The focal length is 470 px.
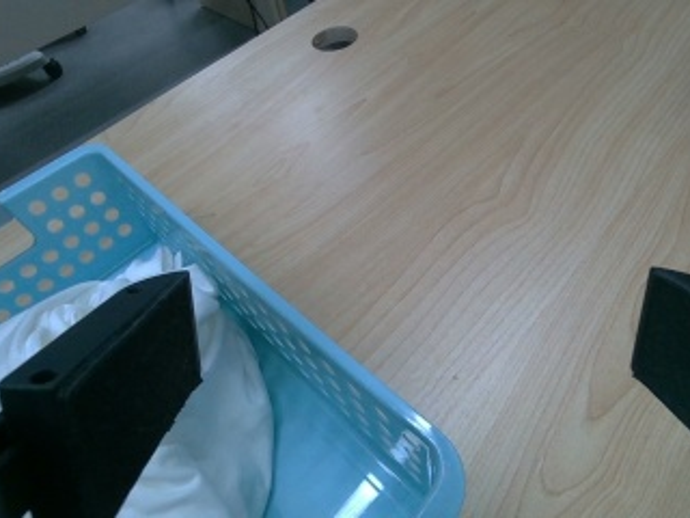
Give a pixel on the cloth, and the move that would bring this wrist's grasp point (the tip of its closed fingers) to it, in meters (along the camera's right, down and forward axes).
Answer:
(221, 432), offset (-0.074, 0.076, 0.113)

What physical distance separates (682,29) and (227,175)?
423 mm

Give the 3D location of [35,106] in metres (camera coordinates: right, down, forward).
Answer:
(-1.088, -0.536, 1.684)

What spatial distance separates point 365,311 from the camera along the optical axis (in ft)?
0.939

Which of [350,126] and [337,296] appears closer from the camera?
[337,296]

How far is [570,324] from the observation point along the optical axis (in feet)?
0.845

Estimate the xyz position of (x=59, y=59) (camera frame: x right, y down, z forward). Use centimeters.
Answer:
(-112.4, -78.6, 188.0)

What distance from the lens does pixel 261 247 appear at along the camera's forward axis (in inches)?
13.09

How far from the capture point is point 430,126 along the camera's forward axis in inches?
15.00

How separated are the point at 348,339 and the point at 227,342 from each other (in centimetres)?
7.0

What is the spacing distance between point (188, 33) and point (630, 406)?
2.021 metres

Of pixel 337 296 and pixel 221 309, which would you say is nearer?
pixel 221 309

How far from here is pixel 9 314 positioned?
1.005 feet

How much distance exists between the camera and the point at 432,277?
29.3cm

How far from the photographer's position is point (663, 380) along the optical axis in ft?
0.269

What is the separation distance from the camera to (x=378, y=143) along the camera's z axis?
0.378 meters

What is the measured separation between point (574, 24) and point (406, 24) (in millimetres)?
164

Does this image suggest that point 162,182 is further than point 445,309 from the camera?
Yes
